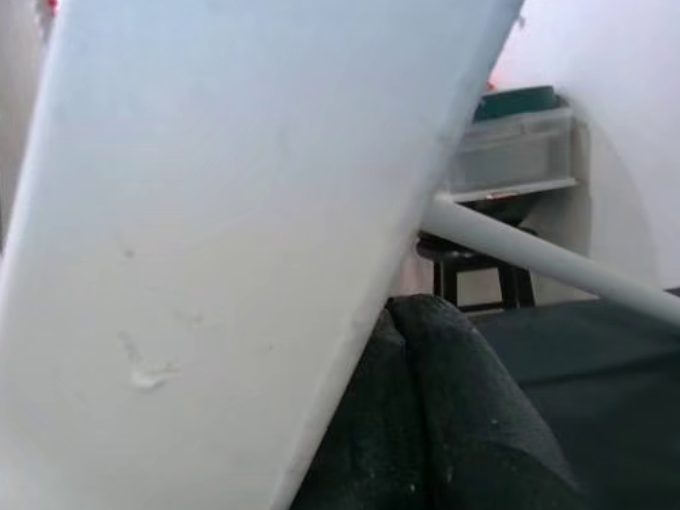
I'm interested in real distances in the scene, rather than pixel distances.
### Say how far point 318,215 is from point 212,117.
Roughly 1.7 centimeters.

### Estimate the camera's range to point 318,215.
Roughly 6.5 centimeters.

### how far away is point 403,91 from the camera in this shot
Roughly 6.4 centimeters.

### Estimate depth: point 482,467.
Roughly 6.0 centimeters.

